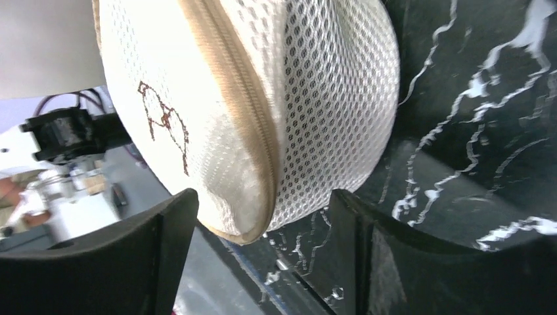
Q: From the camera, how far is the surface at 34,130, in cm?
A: Roughly 41.0 centimeters.
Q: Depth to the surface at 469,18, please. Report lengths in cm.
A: About 14.2 centimeters.
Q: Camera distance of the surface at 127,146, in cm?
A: Depth: 60.7 centimeters.
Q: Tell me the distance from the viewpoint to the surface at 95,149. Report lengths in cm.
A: 45.7 centimeters or so.
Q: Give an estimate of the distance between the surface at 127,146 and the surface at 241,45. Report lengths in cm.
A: They're about 59.5 centimeters apart.
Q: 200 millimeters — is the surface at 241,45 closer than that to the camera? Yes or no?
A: Yes.
